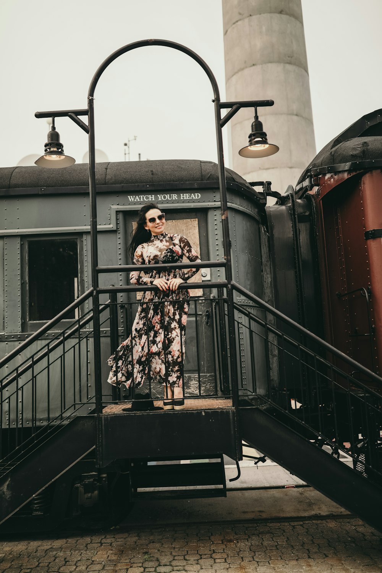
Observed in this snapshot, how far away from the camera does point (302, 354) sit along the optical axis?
5977 mm

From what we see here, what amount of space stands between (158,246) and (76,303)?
0.85 meters

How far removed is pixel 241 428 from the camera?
3799 millimetres

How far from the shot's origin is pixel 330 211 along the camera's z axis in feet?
18.4

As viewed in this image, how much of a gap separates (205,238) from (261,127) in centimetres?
128

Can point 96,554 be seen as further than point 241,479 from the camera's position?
No

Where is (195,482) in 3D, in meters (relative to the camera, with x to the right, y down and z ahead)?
(0.04, 1.90, 4.67)

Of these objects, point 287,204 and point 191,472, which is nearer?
point 191,472

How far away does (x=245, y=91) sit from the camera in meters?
16.5

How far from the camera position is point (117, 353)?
4125 millimetres

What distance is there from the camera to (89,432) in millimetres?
3871

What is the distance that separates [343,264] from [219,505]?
3.20 metres

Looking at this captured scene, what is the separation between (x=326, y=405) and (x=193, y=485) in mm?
1853

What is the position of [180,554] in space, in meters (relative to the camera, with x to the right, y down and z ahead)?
(-0.09, 2.39, 4.30)

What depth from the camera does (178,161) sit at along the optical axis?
5.28 meters

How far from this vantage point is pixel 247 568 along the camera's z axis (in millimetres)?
3955

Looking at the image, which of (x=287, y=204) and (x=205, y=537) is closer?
(x=205, y=537)

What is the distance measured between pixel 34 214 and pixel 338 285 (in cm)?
342

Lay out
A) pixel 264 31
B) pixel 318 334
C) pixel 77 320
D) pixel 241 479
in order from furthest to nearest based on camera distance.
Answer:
pixel 264 31 → pixel 241 479 → pixel 318 334 → pixel 77 320

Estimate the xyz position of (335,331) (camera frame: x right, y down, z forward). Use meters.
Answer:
(1.64, 0.51, 5.47)

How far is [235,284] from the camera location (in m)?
3.86

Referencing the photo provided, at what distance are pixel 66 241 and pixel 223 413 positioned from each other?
2490mm

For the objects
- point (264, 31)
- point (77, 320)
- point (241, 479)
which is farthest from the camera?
point (264, 31)
